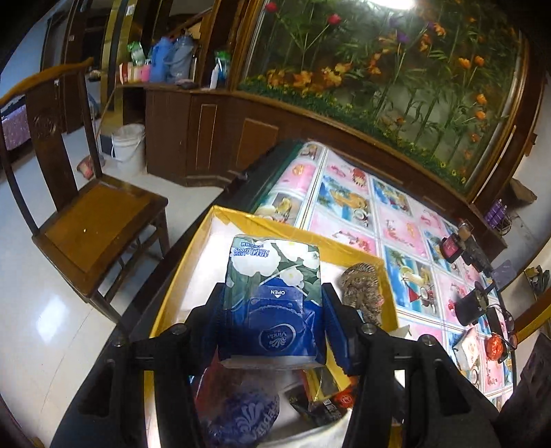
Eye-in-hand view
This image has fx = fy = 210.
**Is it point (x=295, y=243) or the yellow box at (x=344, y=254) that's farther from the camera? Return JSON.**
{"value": "yellow box at (x=344, y=254)"}

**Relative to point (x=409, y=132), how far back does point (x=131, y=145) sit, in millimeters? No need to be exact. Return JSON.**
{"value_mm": 218}

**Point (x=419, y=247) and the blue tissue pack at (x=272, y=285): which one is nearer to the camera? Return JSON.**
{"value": "blue tissue pack at (x=272, y=285)"}

